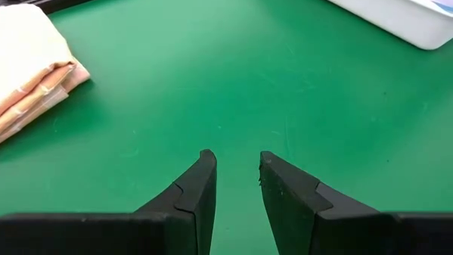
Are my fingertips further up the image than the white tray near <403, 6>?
no

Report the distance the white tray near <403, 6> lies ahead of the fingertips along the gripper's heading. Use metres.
0.194 metres

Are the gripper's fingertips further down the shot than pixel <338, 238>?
no

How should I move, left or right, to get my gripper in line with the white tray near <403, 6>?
right

